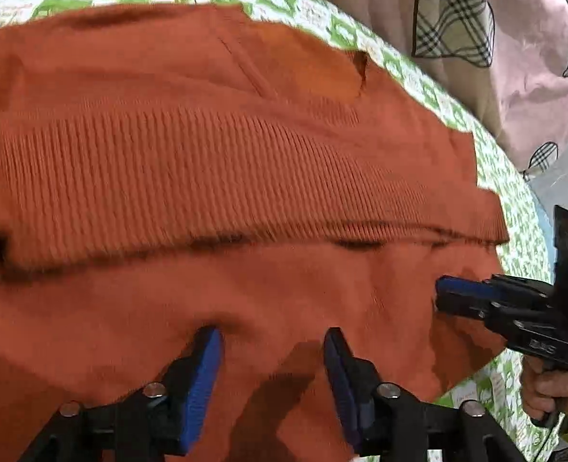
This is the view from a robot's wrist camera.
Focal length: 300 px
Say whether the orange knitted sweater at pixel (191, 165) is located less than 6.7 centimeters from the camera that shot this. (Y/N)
N
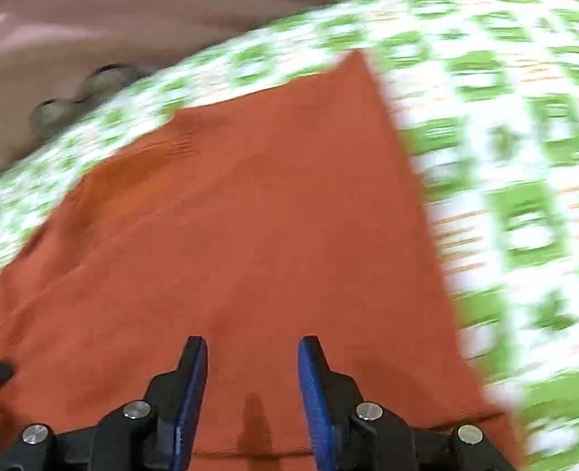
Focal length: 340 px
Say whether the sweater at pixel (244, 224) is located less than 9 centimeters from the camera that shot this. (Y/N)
N
